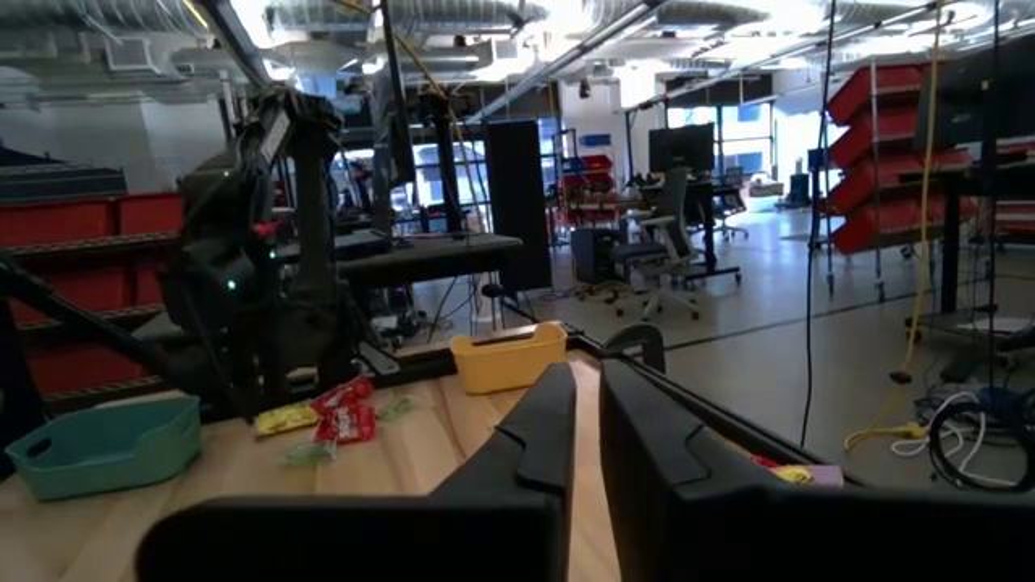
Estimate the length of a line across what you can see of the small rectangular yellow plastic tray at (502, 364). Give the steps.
Actual size ≈ 14.0 cm
Edge pixels: (458, 367), (565, 350)
Size in the image = sqrt((565 - 458)^2 + (367 - 350)^2) = 108 px
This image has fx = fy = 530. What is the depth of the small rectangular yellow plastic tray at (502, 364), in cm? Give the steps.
Distance from the camera = focal length * actual size / size in the image = 530 * 14.0 / 108 = 68.7 cm
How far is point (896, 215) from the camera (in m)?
3.614
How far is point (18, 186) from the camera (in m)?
2.393
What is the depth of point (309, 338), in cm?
55.1
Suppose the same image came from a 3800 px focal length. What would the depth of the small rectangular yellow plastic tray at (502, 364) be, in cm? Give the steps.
Distance from the camera = focal length * actual size / size in the image = 3800 * 14.0 / 108 = 492.6 cm
